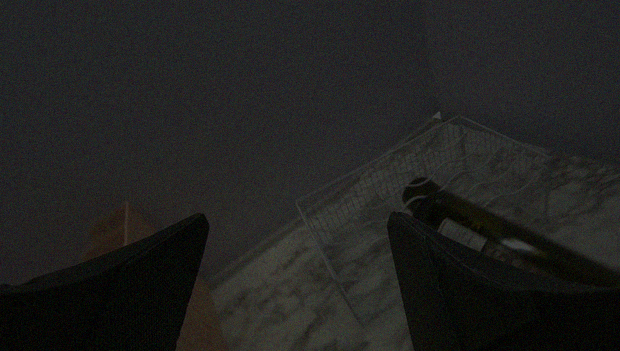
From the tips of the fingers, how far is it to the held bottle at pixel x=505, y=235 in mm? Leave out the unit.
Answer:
238
